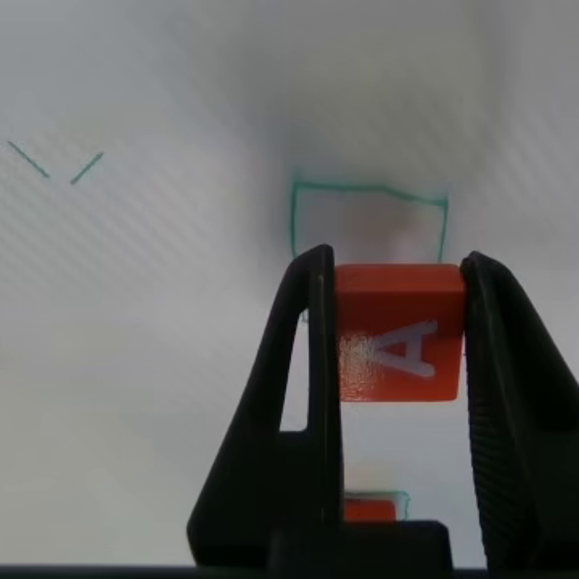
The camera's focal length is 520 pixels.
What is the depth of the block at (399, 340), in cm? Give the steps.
Real span ≈ 3.1 cm
Edge pixels: (399, 266), (399, 401)
Span in pixels = 401 − 266 = 135 px
Depth = focal length × real span ÷ span in pixels = 520 × 3.1 ÷ 135 = 11.9 cm
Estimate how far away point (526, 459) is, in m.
0.073
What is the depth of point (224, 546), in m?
0.065
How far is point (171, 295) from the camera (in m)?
0.147
